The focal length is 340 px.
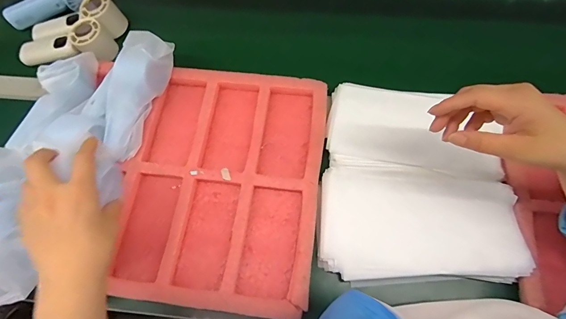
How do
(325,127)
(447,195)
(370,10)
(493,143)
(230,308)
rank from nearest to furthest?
(493,143) → (230,308) → (447,195) → (325,127) → (370,10)

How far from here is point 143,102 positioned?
49.1 cm

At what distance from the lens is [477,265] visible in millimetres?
413

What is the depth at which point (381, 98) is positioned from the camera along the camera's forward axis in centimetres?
50.4

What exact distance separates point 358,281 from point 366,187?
122mm

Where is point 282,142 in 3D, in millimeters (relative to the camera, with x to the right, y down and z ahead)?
(-1, -25, 509)

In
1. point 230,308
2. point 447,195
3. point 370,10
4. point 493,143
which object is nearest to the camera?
point 493,143

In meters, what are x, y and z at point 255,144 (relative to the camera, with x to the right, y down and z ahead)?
(-0.039, -0.020, 0.485)

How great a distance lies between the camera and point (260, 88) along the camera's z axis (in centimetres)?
52.3

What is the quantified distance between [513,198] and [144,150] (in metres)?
0.49

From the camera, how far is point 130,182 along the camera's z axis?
0.48 meters

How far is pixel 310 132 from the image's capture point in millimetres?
504

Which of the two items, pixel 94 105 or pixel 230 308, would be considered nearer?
pixel 230 308

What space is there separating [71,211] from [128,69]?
0.24 metres

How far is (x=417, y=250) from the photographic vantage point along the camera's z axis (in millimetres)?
432

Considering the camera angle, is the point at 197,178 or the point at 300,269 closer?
the point at 300,269

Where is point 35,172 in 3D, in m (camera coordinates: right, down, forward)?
(-0.236, 0.012, 0.329)

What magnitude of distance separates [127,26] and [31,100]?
0.676 ft

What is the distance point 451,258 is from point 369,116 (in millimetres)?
213

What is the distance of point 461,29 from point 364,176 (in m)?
0.35

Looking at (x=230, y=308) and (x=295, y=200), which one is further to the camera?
(x=295, y=200)

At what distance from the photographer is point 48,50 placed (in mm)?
573

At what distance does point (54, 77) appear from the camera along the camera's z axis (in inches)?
19.28
